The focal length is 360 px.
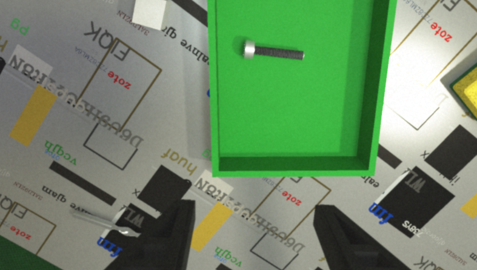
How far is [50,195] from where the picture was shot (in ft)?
1.407

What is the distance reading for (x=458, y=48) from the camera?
0.378 m

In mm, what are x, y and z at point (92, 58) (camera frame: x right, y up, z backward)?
(-153, 80, -376)

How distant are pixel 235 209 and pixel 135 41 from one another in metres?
0.224

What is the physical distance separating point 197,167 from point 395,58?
24.5 cm

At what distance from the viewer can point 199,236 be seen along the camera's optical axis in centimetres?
45.0

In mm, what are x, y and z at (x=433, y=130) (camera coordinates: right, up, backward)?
(217, 5, -407)

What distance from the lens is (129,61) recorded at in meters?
0.377

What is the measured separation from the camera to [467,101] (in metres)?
0.377

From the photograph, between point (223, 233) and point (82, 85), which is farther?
point (223, 233)

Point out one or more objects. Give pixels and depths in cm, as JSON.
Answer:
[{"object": "tray", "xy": [296, 96], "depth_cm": 38.9}, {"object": "bolt", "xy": [269, 51], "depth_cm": 36.0}, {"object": "block", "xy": [151, 11], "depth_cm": 33.6}]

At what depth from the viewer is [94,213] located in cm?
43.7

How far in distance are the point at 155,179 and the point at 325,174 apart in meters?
0.194

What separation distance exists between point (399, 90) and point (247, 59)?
0.168 meters

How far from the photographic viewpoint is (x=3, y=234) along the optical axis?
1.464 ft

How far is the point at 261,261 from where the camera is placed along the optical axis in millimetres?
464

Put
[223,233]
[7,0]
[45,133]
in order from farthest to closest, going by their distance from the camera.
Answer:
[223,233]
[45,133]
[7,0]
